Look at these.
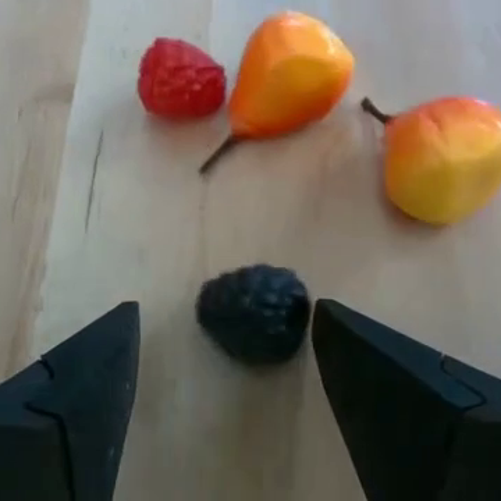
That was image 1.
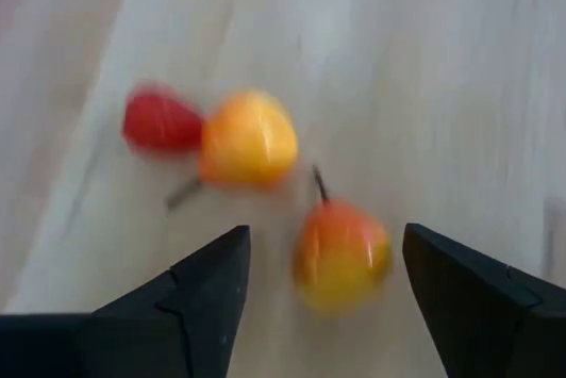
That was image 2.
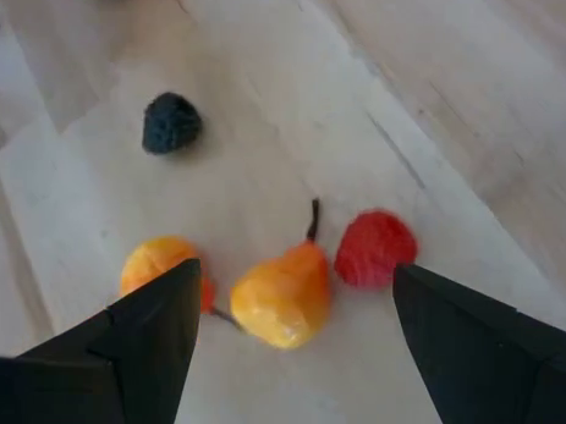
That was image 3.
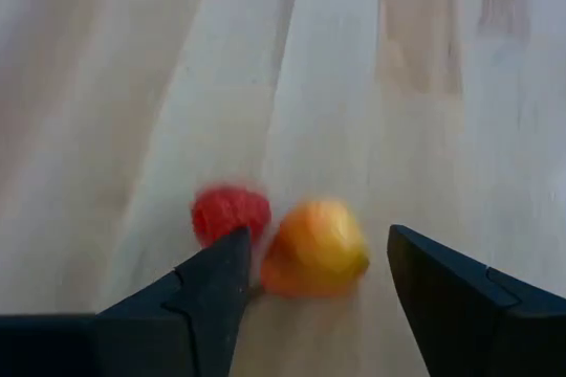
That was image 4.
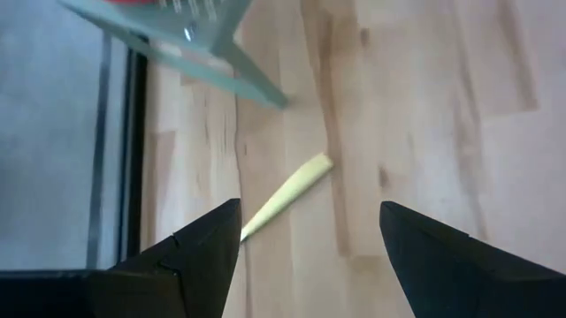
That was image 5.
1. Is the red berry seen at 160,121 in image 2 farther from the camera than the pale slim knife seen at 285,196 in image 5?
nope
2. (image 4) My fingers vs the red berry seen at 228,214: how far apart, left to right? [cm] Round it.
left: 3
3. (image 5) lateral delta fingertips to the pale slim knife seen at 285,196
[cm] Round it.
left: 1
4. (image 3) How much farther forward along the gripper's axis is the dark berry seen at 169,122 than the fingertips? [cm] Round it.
6
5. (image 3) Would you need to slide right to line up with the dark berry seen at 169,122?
nope
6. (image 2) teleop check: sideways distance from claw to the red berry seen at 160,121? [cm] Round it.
left: 6
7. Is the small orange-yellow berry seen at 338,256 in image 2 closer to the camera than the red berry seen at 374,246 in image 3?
yep
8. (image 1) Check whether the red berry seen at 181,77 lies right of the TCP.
nope
